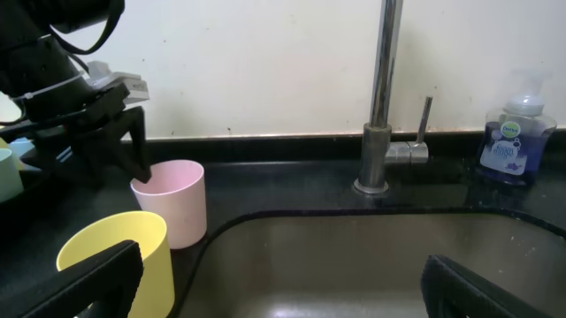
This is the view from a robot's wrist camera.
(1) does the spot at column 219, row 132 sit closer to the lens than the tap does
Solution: no
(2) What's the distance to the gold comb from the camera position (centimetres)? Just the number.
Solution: not visible
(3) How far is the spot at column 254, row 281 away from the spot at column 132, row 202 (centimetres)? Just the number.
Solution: 20.8
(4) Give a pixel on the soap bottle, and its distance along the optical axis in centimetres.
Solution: column 515, row 142, 41.6 cm
